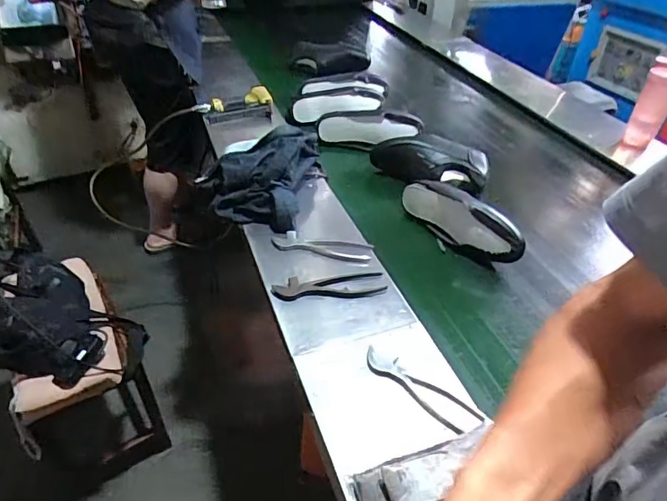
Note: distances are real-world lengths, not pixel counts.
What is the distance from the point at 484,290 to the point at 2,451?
1.194m

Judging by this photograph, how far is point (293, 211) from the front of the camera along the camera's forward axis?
3.232 ft

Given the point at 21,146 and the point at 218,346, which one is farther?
the point at 21,146

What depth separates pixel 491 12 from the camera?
8.351 feet

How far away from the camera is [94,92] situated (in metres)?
2.079

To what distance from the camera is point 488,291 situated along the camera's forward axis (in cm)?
95.1

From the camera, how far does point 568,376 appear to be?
1.115 ft

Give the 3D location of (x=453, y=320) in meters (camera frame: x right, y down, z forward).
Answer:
(0.214, 0.125, 0.861)

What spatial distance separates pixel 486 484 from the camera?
29.6 cm

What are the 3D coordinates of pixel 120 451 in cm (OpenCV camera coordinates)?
(-56.4, 53.2, 127.1)

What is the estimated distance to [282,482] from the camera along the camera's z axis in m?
1.351

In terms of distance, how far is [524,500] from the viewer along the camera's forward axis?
0.957ft

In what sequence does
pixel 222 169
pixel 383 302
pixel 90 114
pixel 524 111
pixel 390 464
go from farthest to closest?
pixel 90 114 > pixel 524 111 > pixel 222 169 > pixel 383 302 > pixel 390 464

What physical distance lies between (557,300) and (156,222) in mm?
1667

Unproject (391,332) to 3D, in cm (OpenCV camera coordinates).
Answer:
(9.4, 13.4, 78.2)

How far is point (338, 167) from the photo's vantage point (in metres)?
1.220

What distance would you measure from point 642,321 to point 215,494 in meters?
1.272

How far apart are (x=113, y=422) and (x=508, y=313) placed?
106.5 cm

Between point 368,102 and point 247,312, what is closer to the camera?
point 368,102

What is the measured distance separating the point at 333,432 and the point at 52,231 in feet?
5.636

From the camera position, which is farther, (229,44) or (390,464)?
(229,44)

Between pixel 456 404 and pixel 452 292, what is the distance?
0.310m

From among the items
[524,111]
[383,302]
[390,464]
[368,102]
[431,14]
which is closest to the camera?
[390,464]
